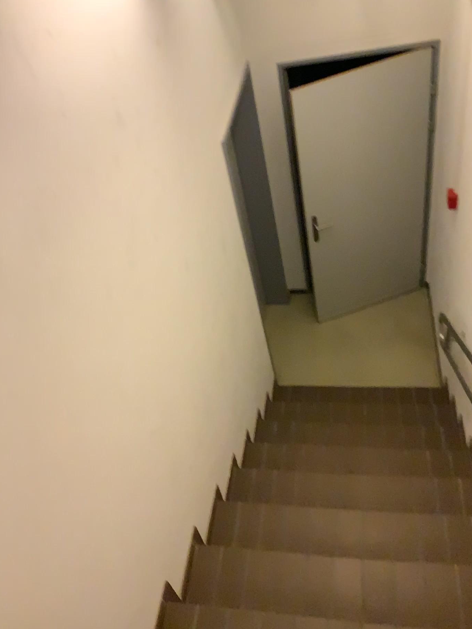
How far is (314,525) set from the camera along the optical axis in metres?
2.41

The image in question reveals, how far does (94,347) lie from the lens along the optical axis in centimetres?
142

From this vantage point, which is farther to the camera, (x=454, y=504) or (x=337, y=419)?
(x=337, y=419)

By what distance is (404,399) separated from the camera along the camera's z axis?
12.5 ft

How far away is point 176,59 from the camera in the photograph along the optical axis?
2.08 metres

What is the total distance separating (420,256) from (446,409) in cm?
140

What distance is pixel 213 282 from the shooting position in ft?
8.11

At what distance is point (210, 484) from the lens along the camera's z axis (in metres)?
2.39

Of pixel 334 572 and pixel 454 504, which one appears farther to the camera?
pixel 454 504

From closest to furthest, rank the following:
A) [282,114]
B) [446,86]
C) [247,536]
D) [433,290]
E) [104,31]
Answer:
[104,31] → [247,536] → [446,86] → [282,114] → [433,290]

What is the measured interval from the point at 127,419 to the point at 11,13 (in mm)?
1047

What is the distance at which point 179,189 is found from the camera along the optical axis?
6.85ft

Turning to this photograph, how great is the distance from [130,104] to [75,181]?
1.46 feet

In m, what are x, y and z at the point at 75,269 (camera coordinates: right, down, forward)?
(-0.39, -0.11, 1.34)

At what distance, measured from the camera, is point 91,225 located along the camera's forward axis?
4.67 ft

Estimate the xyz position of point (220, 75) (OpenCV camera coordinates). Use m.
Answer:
(-0.08, -1.21, 2.76)

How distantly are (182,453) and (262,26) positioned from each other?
2.66 m

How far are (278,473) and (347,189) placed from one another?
6.60 feet

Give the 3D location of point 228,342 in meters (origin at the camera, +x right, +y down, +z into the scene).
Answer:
(-0.04, 0.13, 2.69)

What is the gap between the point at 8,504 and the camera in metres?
1.07

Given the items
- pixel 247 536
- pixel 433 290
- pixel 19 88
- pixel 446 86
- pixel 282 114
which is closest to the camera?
pixel 19 88

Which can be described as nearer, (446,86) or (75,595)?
(75,595)

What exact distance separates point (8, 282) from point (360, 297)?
375 centimetres
